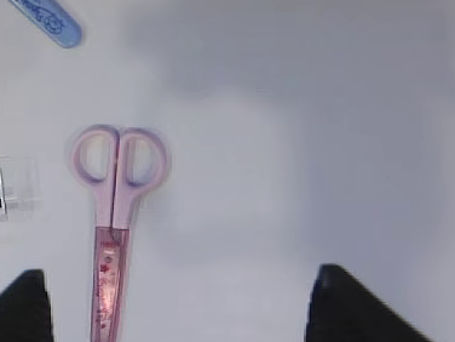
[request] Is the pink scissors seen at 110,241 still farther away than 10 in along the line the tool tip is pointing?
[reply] No
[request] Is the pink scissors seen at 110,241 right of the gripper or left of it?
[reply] Left
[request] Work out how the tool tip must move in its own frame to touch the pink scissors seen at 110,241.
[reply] Left by 1.3 in; down by 4.1 in; forward by 7.1 in
